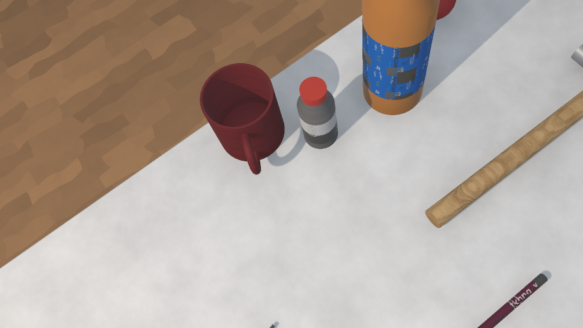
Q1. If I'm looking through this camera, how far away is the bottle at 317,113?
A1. 61.2 cm

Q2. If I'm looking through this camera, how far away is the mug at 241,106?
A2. 72.5 cm

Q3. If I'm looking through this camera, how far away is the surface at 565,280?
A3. 59.7 cm

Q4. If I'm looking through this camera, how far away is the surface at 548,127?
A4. 63.9 cm

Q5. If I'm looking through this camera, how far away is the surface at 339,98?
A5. 71.6 cm

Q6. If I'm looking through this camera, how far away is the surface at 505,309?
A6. 58.5 cm

